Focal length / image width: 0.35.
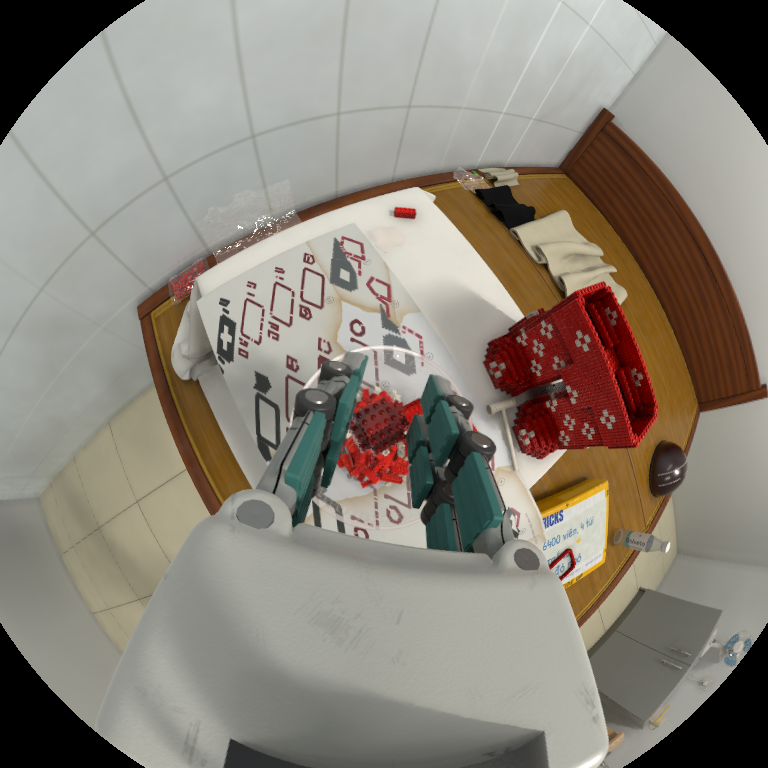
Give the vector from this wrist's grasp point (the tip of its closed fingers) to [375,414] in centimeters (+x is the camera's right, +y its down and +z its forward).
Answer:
(-0.7, 0.1, 1.4)

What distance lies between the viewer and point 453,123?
0.532 meters

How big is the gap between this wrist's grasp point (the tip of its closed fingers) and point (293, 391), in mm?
152

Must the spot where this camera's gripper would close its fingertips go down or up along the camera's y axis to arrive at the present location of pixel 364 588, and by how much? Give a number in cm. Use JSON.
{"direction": "down", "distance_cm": 1.7}

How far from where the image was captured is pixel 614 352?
0.205 m

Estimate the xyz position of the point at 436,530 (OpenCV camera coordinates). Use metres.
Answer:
(0.021, 0.059, 0.098)

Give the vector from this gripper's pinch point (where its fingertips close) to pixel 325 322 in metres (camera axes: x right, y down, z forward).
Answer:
(-0.065, -0.084, 0.138)

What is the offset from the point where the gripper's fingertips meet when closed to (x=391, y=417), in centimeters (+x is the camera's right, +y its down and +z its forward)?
(0.3, 0.3, 1.9)

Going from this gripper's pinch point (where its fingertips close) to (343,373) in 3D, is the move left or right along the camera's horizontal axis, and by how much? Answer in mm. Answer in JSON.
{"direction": "left", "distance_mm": 20}

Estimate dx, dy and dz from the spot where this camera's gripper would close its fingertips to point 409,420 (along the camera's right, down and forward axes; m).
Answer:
(0.020, 0.013, 0.080)

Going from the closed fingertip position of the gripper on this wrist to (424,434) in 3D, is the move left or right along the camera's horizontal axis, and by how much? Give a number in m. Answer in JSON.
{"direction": "right", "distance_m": 0.021}

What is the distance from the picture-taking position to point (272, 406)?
26.0cm

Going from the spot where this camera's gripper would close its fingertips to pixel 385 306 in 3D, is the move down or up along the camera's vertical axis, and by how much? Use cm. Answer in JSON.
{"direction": "up", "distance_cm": 10.5}

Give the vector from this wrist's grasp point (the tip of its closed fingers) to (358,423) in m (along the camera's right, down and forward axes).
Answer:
(-0.017, 0.006, 0.014)

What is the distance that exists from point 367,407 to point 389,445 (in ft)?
0.091

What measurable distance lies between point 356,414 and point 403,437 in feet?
0.111

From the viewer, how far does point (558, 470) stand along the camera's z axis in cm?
58.7

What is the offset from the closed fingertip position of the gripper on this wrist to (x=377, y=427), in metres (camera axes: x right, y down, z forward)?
(-0.006, 0.008, 0.010)

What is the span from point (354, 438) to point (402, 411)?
0.113ft

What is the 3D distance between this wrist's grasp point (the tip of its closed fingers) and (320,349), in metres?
0.158
